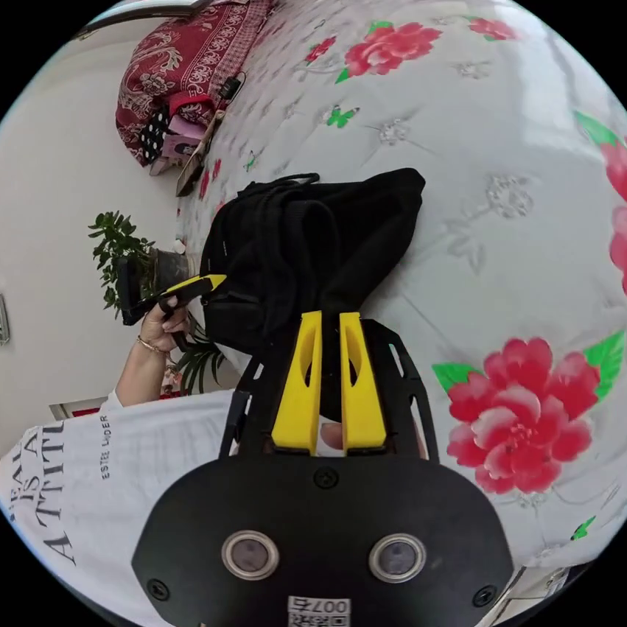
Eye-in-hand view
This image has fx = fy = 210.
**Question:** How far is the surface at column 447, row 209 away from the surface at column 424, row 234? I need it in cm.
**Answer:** 3.3 centimeters

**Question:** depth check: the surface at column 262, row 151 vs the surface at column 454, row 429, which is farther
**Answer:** the surface at column 262, row 151

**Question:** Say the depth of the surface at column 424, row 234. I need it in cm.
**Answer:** 16.7 centimeters

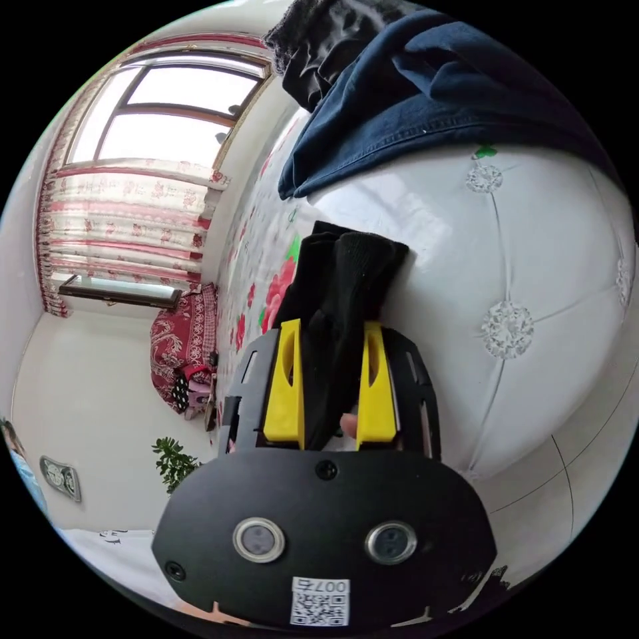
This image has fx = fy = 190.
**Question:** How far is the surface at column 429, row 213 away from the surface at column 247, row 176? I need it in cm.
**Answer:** 223.8 centimeters

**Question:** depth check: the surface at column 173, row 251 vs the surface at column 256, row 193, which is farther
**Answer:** the surface at column 173, row 251

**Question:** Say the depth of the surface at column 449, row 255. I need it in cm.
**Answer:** 13.9 centimeters

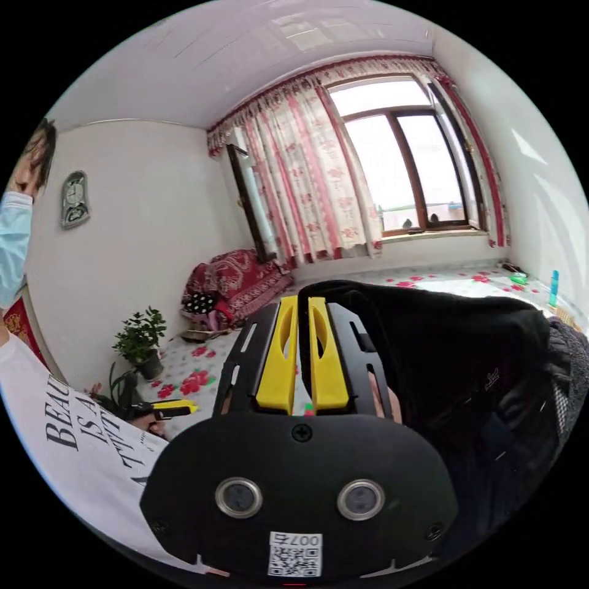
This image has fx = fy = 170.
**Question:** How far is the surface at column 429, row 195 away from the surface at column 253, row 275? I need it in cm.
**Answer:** 266.8 centimeters

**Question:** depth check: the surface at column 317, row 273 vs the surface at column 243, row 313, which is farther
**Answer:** the surface at column 317, row 273

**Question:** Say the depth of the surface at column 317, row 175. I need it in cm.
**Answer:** 184.0 centimeters

